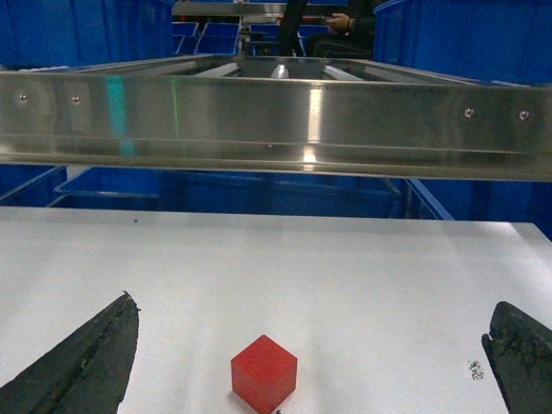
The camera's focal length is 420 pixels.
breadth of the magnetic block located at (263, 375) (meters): 0.047
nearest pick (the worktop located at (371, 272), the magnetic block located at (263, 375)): magnetic block
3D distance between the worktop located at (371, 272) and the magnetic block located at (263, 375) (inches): 7.8
